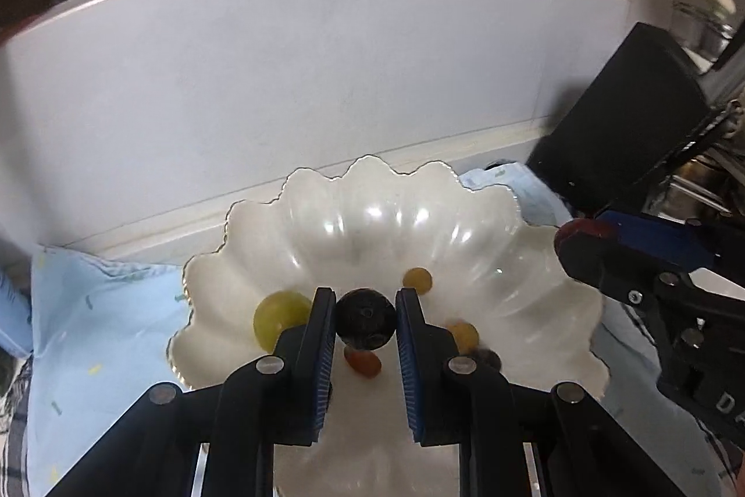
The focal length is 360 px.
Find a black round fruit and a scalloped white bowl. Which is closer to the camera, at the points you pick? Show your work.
Black round fruit: pixel (364, 314), depth ≈ 11.4 cm
Scalloped white bowl: pixel (348, 233), depth ≈ 30.5 cm
Compare the depths: 11.4 < 30.5
Closer: black round fruit
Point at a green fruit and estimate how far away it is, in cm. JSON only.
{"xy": [287, 309], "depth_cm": 22.0}
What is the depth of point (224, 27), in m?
0.206
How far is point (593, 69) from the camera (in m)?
0.397
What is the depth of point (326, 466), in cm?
16.9
